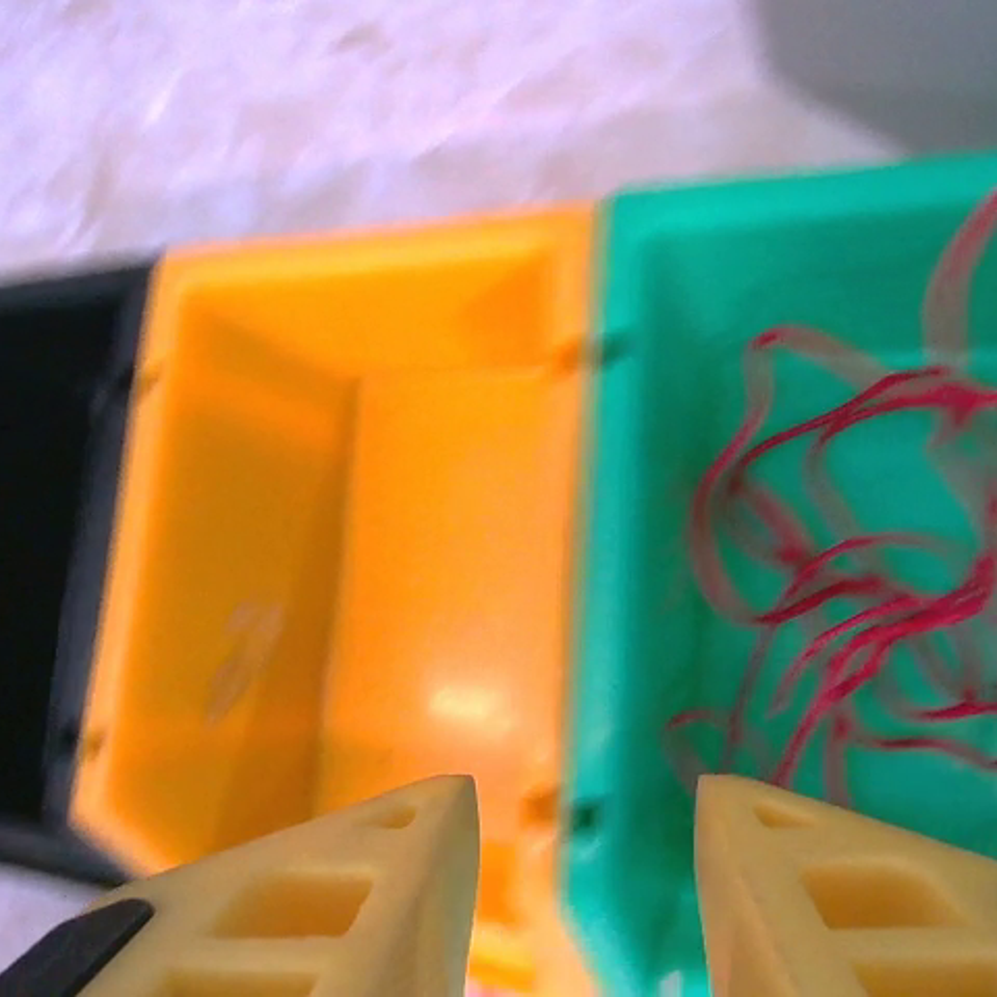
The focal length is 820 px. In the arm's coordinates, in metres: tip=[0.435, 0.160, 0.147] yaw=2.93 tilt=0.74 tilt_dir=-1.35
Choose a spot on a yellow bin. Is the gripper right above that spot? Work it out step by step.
Yellow bin: pixel (335, 617)
Going straight down, the gripper lands at: (762, 738)
Error right in the image: about -0.133 m
Error up in the image: about 0.036 m
Image right, in the arm's axes = (cos(yaw), sin(yaw)) = (cos(2.93), sin(2.93)) = (-0.978, 0.210)
Image up, in the arm's axes = (-sin(yaw), cos(yaw)) = (-0.210, -0.978)
Move = error right * image right + error up * image up = -0.133 * (-0.978, 0.210) + 0.036 * (-0.210, -0.978) = (0.123, -0.063) m
Target = tip + move = (0.435, 0.160) + (0.123, -0.063) = (0.558, 0.097) m
Distance to move = sqrt(0.123^2 + (-0.063)^2) = 0.138 m
Lined up (within 0.02 m)? 0.138 >= 0.02, so no
